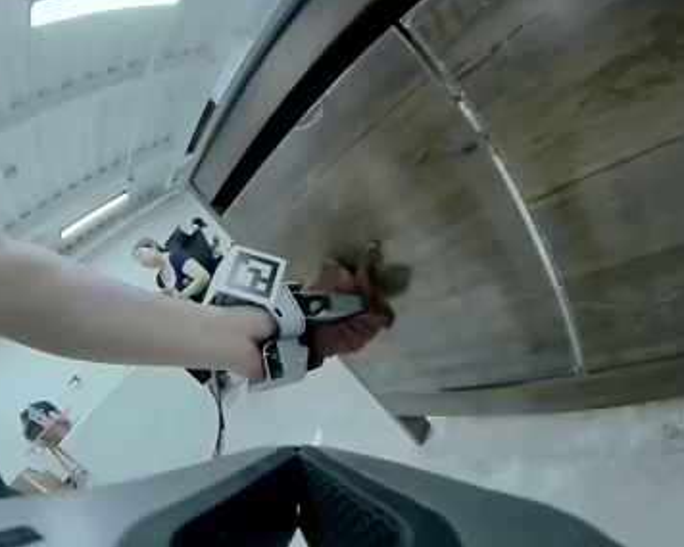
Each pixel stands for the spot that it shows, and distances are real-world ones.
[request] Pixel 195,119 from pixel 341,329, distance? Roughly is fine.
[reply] The distance is about 474 centimetres.
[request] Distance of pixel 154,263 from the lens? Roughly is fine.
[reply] Pixel 154,263 sits about 179 centimetres away.
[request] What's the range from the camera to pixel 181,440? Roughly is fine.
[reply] It's about 121 centimetres away.
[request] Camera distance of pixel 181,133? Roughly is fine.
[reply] 391 centimetres or so.
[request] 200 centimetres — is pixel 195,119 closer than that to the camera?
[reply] Nope.
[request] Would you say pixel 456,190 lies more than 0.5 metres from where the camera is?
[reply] Nope.
